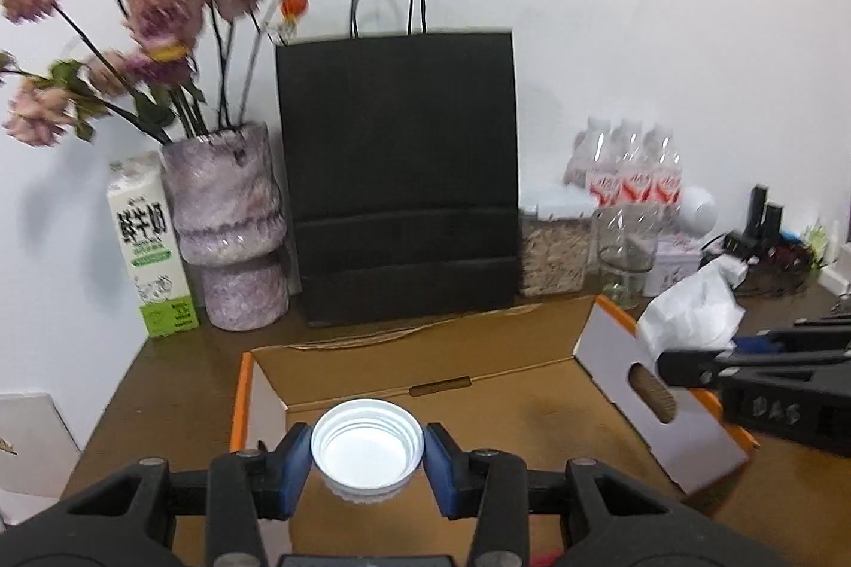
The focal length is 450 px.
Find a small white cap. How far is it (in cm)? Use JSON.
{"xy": [367, 450], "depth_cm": 13.5}
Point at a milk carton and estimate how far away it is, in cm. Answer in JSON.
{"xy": [152, 259], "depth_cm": 50.6}
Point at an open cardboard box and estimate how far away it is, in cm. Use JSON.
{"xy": [493, 396], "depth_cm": 39.5}
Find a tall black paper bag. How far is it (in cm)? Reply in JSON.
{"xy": [397, 175], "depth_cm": 46.5}
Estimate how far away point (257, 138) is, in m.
0.45
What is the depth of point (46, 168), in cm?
52.1
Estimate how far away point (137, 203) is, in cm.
47.1
